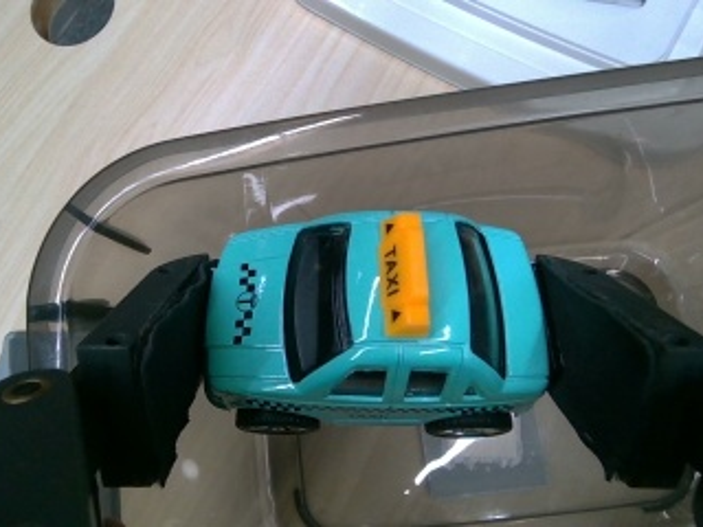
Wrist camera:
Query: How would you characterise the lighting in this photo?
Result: Bright, with glossy reflections
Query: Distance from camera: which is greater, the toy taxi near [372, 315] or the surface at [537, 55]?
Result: the surface at [537, 55]
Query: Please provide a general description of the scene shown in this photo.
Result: A teal toy taxi with an orange roof sign is positioned between two black gripper fingers. Beneath it is a transparent, smoke-tinted plastic container on a light wooden surface. Part of a pale grey or white object is visible at the top of the photo.
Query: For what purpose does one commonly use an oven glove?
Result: An oven glove is used to protect the hand when handling hot cookware.
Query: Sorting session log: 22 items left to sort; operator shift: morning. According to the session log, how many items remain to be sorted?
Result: There are 22 items left to sort.
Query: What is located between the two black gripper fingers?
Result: A teal toy taxi
